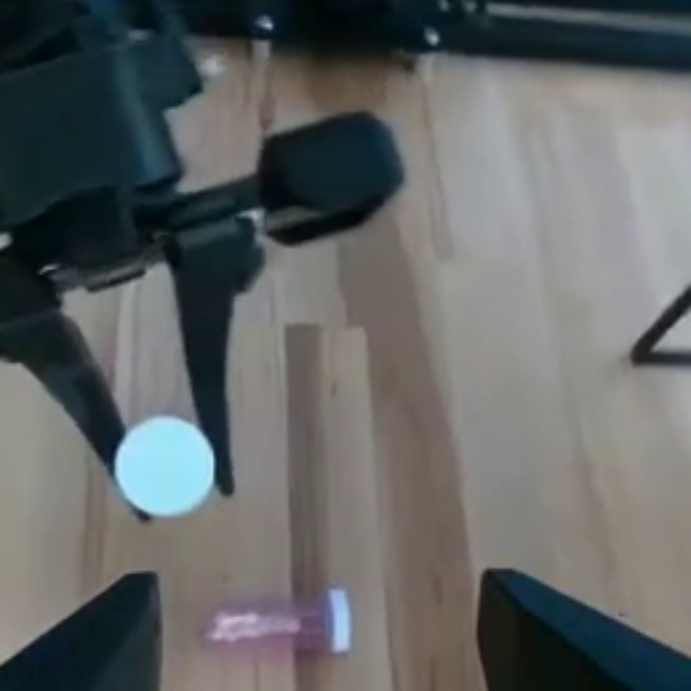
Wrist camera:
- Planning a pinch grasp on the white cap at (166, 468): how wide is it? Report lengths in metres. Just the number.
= 0.025
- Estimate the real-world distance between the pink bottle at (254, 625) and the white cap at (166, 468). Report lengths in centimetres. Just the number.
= 18.9
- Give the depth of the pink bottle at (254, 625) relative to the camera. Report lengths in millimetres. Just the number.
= 390
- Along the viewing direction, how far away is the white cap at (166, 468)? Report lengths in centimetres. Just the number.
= 21.7
